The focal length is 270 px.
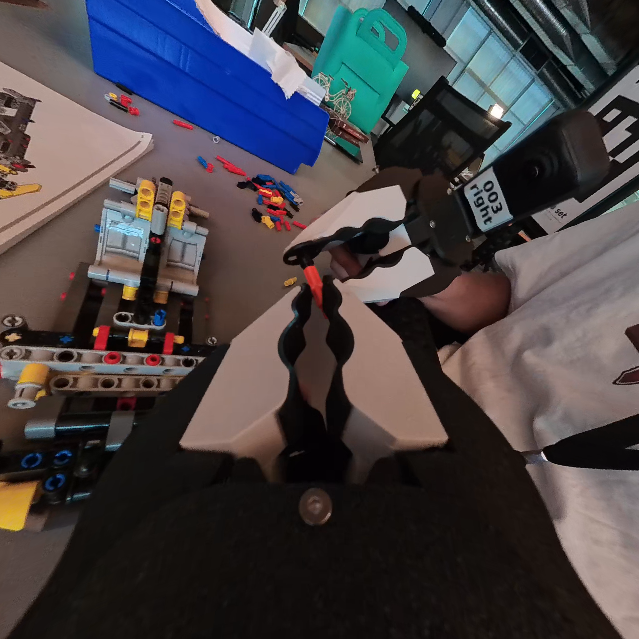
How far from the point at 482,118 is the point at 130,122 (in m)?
1.22

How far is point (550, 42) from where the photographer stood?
4067mm

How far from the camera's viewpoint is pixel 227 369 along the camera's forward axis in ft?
0.28

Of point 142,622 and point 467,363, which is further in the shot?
point 467,363

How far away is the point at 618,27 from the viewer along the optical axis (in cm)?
346.4

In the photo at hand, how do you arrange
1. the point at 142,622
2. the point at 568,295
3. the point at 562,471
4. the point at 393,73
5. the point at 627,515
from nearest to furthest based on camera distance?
the point at 142,622 → the point at 627,515 → the point at 562,471 → the point at 568,295 → the point at 393,73

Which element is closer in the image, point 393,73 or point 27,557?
point 27,557

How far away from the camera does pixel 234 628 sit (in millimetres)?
37

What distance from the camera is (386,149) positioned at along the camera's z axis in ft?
4.08

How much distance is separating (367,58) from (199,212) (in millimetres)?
1198

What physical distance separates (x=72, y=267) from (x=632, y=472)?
38.6 centimetres

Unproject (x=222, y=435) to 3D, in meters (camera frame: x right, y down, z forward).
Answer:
(-0.024, 0.028, 0.066)

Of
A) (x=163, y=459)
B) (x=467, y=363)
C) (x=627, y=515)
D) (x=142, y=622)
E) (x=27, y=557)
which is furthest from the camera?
(x=467, y=363)

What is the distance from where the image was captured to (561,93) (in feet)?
15.81

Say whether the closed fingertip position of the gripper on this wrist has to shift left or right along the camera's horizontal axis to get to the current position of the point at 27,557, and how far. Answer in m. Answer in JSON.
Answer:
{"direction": "left", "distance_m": 0.105}

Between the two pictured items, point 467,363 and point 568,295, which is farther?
point 467,363

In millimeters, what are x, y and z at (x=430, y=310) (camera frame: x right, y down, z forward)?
(156, -13, 377)

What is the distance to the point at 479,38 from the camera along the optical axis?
4840 mm

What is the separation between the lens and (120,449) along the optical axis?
63mm

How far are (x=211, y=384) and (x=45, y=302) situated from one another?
5.51 inches

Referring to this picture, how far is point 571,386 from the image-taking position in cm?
22.6

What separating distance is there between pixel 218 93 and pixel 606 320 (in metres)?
0.49

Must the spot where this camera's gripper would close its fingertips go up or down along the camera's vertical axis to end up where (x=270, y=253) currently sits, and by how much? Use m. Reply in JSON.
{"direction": "up", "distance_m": 0.055}

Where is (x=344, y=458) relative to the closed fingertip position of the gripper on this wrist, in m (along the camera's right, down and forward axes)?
(0.016, 0.106, 0.023)

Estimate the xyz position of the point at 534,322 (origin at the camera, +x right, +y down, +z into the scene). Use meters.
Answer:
(0.225, 0.003, 0.279)

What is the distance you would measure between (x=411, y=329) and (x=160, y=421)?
271 millimetres

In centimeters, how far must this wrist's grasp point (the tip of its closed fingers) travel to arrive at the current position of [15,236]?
17.9
